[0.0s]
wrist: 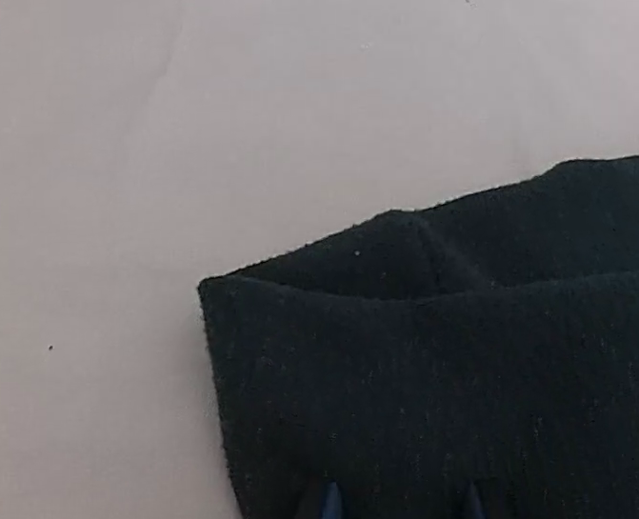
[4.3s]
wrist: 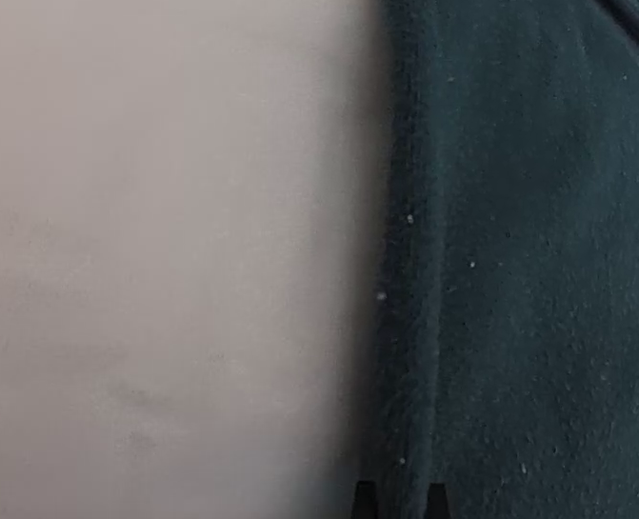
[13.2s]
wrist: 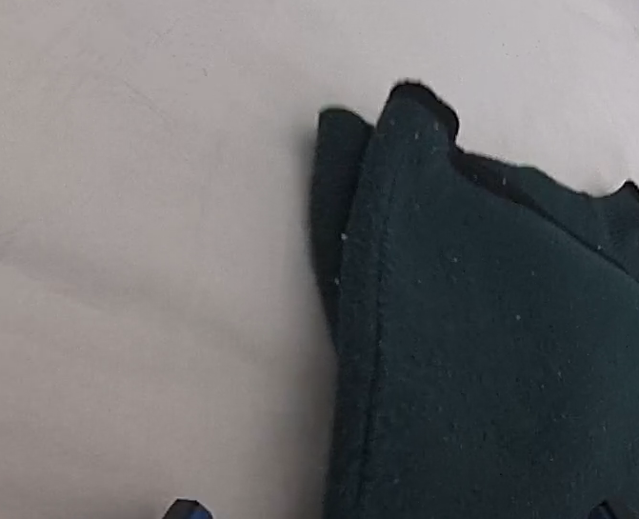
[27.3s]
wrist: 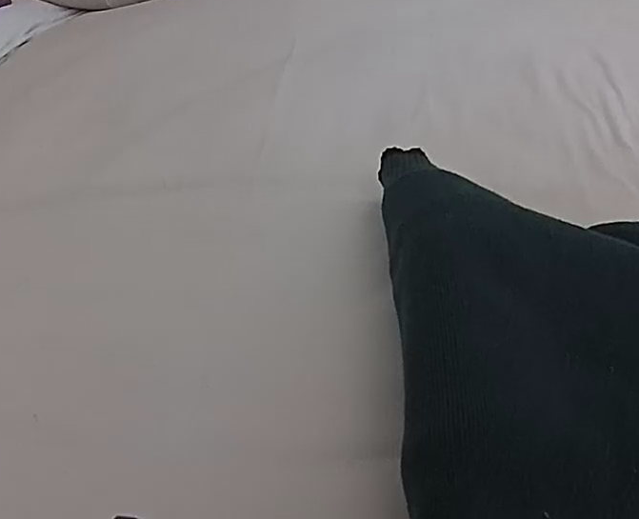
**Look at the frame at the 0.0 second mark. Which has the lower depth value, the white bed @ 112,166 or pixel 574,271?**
pixel 574,271

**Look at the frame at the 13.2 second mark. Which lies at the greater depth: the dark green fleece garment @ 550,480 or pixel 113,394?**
the dark green fleece garment @ 550,480

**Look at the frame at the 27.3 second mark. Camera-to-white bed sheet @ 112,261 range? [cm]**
35.3cm

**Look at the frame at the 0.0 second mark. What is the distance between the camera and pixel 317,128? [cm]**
20.7cm

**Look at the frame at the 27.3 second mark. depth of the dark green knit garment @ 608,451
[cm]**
19.1cm

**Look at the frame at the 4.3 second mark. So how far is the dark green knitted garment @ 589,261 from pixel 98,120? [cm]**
14.5cm

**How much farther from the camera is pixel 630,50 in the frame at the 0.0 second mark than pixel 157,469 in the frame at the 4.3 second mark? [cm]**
15.6cm

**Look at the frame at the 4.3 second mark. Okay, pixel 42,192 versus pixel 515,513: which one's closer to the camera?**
pixel 42,192

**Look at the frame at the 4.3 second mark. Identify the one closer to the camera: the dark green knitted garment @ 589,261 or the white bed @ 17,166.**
the white bed

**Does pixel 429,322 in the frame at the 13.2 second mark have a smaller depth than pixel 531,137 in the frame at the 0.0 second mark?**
yep

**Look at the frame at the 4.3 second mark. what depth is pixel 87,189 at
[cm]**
10.0cm

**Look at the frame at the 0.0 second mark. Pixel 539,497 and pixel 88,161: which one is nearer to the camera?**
pixel 539,497

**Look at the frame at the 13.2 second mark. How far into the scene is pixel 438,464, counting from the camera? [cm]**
13.4cm

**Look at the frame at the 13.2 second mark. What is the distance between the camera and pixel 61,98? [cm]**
15.7cm

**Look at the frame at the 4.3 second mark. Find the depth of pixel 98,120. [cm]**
10.6cm

